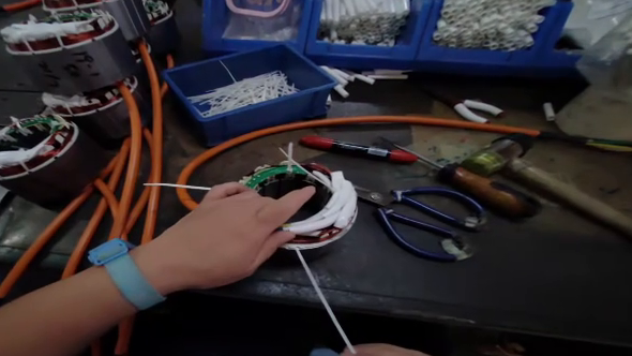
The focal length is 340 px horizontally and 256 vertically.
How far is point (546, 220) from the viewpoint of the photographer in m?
0.42

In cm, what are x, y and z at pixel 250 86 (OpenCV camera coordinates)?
(-10.2, -17.8, 51.1)

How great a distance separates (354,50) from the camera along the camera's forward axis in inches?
21.38

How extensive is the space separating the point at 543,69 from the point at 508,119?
9.9 centimetres

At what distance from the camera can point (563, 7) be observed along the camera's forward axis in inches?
20.99

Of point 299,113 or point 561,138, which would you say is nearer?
point 299,113

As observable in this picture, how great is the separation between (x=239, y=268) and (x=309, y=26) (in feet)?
1.55

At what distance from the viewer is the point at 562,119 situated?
1.759ft

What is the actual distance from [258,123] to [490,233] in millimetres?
310

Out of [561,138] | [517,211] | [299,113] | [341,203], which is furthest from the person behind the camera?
[561,138]

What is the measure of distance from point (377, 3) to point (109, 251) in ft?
1.91

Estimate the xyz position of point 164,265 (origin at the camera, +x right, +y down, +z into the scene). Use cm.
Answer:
(-10.7, 8.1, 21.3)

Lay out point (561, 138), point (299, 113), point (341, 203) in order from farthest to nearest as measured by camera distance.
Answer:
point (561, 138) > point (299, 113) > point (341, 203)

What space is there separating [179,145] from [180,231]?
24.4 cm

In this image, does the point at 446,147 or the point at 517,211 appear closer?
the point at 517,211

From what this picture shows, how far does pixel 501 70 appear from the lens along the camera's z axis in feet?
1.84

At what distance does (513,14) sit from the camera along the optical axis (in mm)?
532

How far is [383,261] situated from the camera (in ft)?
1.18

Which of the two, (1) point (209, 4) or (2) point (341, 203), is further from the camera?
(1) point (209, 4)

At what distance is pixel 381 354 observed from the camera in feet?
0.76

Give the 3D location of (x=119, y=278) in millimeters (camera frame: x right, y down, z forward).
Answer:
(-131, 89, 195)

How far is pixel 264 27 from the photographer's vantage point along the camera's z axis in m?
0.57

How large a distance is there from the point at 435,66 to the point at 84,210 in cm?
54.9
